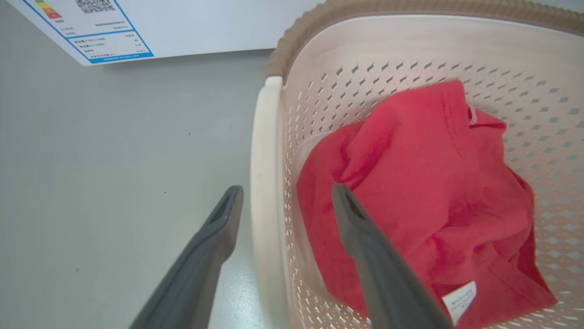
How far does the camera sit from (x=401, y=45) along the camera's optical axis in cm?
16.3

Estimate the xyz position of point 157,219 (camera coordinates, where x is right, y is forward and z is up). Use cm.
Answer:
(-15.0, 25.0, -5.2)

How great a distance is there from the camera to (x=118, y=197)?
256mm

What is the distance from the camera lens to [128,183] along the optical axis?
257 mm

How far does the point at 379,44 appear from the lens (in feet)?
0.529

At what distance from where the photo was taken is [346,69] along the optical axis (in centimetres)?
17.5

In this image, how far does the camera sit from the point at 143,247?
0.815 ft

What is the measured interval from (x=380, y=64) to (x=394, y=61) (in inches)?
0.45

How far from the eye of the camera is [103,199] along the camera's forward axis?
25.5cm

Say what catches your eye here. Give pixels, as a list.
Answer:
- blue-edged label (91, 28)

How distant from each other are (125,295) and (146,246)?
55mm

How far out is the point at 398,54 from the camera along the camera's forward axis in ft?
0.557

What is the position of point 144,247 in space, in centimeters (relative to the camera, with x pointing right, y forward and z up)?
(-16.4, 24.8, -8.3)
